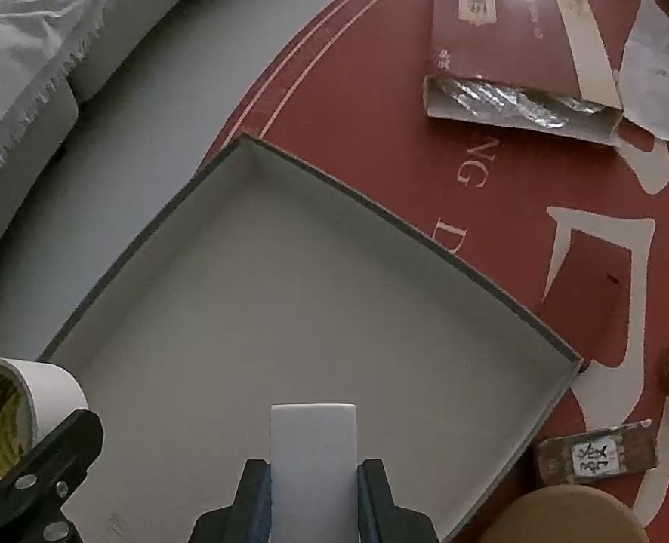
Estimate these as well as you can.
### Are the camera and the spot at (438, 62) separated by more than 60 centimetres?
No

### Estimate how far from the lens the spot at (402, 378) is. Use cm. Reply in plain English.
The spot at (402, 378) sits 20.9 centimetres from the camera.

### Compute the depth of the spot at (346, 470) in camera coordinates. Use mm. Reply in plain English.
Seen from the camera, the spot at (346, 470) lies at a depth of 112 millimetres.

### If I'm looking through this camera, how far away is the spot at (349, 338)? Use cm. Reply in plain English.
From the lens, the spot at (349, 338) is about 22.1 centimetres away.

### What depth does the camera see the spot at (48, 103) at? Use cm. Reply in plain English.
The distance from the camera to the spot at (48, 103) is 71.0 centimetres.

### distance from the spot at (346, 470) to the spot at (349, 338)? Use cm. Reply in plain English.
Straight-line distance, the spot at (346, 470) to the spot at (349, 338): 11.1 centimetres.

